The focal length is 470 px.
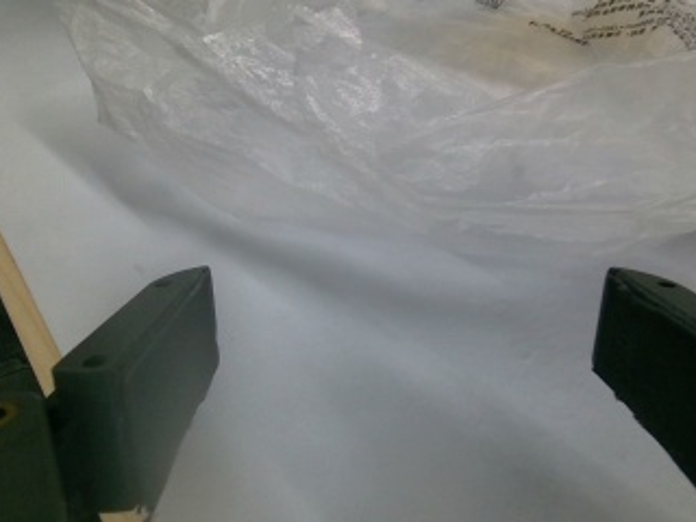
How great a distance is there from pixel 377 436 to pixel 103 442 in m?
0.085

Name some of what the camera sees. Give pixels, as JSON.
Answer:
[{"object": "plastic bag", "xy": [468, 131]}]

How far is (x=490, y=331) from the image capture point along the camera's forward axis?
0.150 metres

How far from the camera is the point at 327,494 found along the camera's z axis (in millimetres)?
128

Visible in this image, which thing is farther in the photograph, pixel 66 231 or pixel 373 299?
pixel 66 231

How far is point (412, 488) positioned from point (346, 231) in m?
0.096

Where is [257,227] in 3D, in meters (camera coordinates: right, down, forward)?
(-0.037, -0.014, 0.194)

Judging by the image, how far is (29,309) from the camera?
7.43 inches

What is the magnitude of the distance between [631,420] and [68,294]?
0.200 m

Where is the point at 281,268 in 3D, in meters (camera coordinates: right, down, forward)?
(-0.025, 0.003, 0.179)

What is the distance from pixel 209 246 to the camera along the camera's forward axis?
0.192 m

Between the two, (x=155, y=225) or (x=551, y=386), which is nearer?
(x=551, y=386)

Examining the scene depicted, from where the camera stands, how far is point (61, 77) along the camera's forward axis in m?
0.301

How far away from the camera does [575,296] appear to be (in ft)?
0.501

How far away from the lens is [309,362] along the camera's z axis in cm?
15.4

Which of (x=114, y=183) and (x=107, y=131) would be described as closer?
(x=114, y=183)

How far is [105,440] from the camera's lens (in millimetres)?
67

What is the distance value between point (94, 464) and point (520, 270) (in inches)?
5.40
